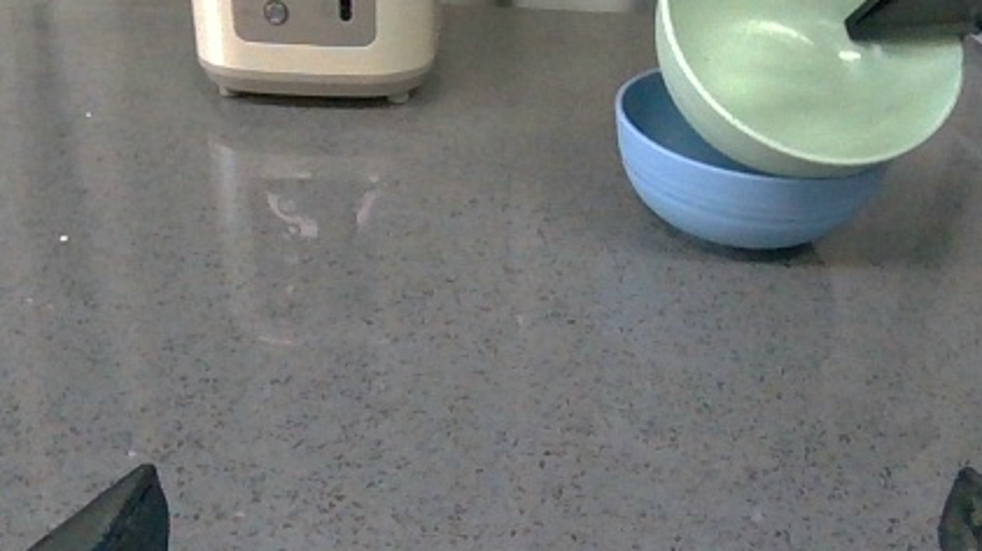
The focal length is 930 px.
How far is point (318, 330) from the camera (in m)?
0.383
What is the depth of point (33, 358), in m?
0.360
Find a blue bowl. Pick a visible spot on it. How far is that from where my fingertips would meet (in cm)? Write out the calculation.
Where the fingertips would meet: pixel (540, 502), depth ≈ 10.2 cm
Blue bowl: pixel (696, 187), depth ≈ 41.0 cm
Ahead = object depth - fingertip depth = 41.0 - 10.2 = 30.8 cm
Right of the fingertips ≈ 9.5 cm
Down from the fingertips ≈ -7.3 cm
Total distance = √(ahead² + right² + down²) = √(30.8² + 9.5² + (-7.3)²) = 33.0 cm
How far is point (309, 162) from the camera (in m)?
0.525
